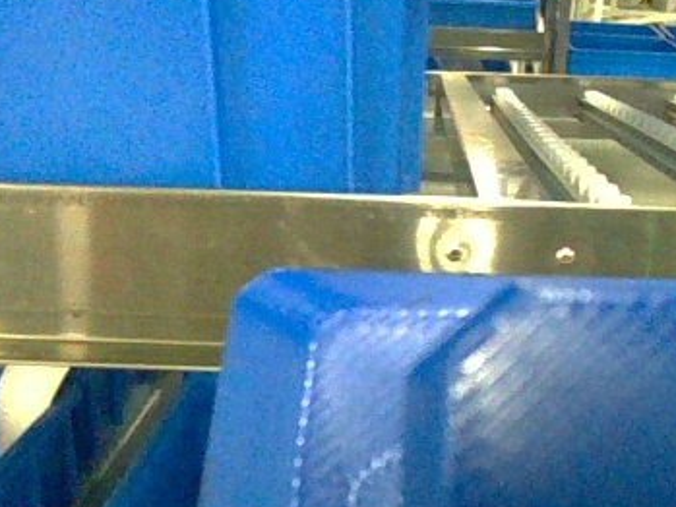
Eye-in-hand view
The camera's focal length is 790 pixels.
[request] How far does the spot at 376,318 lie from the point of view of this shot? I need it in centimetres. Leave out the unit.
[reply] 6.8
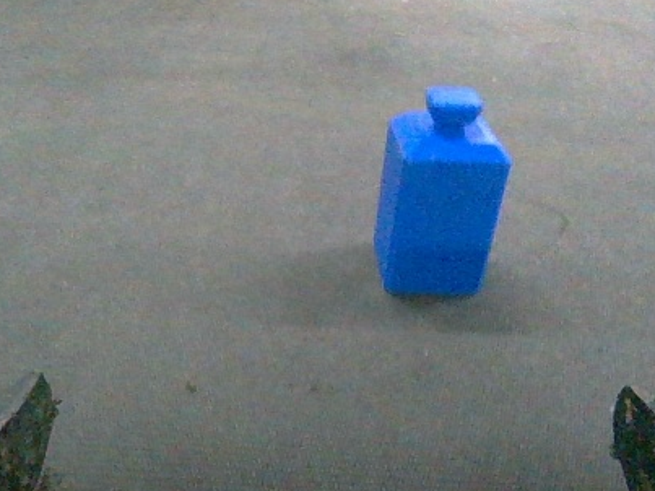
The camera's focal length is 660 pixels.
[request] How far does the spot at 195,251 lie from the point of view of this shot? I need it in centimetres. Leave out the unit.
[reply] 33.8
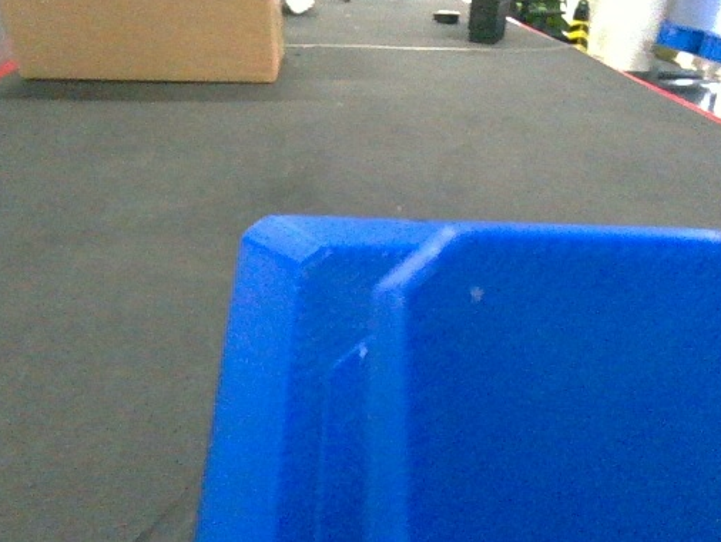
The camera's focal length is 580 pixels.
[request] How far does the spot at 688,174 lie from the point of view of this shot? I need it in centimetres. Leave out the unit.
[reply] 76.8
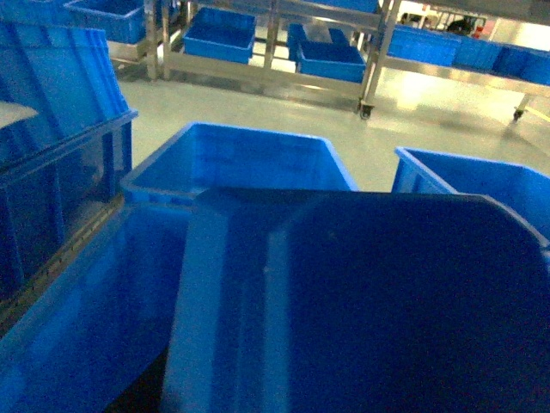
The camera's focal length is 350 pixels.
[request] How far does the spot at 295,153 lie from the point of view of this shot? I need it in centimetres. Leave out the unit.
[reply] 80.1
